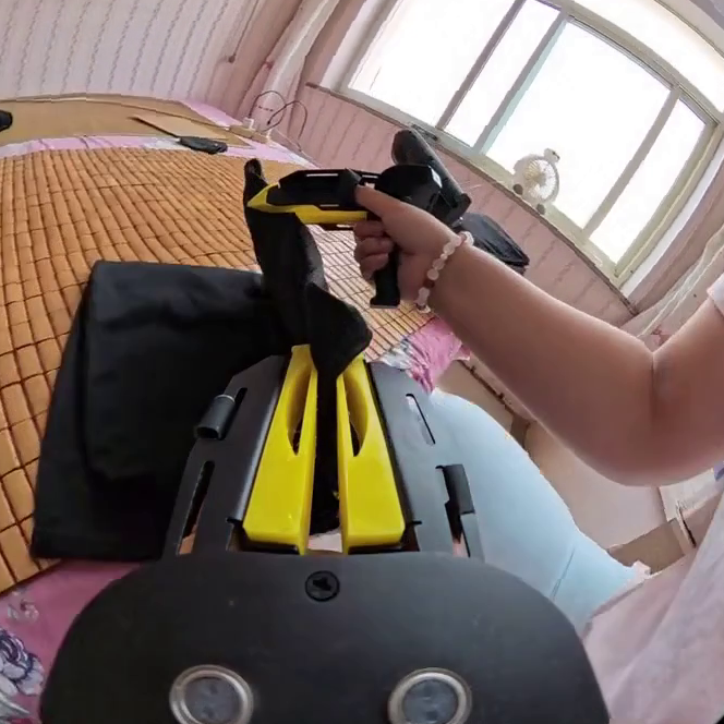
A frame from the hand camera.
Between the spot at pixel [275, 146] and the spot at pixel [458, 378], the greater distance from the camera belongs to the spot at pixel [458, 378].
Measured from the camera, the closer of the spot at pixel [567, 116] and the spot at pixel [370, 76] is the spot at pixel [567, 116].
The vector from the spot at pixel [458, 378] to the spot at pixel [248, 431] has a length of 1.83 metres.
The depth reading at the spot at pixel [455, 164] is 1.45 metres.
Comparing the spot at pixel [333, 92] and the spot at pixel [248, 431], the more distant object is the spot at pixel [333, 92].
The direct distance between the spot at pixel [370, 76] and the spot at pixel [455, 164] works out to 1.00 metres.
